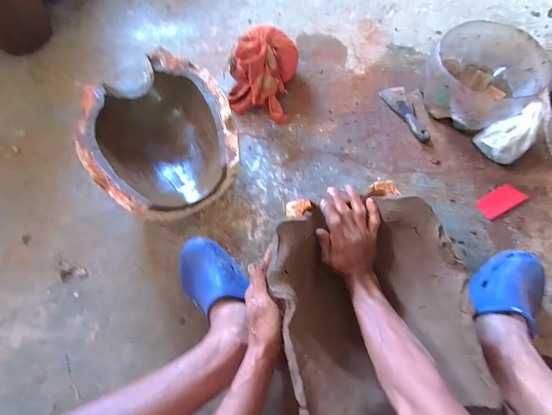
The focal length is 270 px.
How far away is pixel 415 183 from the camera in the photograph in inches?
24.60

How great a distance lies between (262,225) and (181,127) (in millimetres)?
308

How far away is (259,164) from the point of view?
0.652 meters

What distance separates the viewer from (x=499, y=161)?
2.010ft

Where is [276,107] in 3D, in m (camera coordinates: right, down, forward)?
(0.001, -0.250, 0.667)

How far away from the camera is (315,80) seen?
727mm

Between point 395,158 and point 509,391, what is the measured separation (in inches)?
18.31

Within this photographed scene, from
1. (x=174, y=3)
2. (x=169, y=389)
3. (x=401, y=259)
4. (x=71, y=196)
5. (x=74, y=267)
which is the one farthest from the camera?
(x=174, y=3)

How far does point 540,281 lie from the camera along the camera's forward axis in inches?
18.55

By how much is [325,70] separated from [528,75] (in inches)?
19.07

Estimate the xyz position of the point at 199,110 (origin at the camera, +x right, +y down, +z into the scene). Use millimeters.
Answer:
(-176, -222, 607)

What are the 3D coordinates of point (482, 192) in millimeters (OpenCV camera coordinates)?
(474, -35, 608)

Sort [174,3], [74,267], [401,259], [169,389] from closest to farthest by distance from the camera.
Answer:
[169,389] < [401,259] < [74,267] < [174,3]

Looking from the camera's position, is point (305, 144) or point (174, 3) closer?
point (305, 144)

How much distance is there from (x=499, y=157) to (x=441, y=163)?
118 millimetres

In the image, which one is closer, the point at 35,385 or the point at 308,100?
the point at 35,385

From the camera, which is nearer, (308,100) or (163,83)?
(163,83)

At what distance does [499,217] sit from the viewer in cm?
58.0

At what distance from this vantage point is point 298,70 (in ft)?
2.418

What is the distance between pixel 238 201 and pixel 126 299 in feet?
0.999

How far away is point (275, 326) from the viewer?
1.210 feet

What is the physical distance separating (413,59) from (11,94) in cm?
107.5

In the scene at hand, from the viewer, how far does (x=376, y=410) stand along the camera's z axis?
0.404 meters
